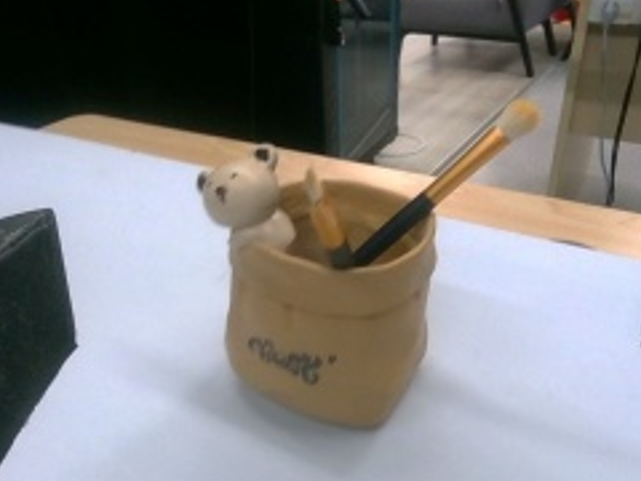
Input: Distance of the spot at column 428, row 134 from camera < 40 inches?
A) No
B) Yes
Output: A)
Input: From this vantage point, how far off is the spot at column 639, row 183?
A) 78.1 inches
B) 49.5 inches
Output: A)
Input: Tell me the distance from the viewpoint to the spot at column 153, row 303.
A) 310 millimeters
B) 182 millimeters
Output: A)
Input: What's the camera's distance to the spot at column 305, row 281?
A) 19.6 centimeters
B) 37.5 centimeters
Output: A)
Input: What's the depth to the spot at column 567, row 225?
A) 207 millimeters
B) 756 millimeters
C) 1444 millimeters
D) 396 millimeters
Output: D)
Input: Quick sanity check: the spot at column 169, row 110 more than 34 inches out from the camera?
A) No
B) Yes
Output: B)
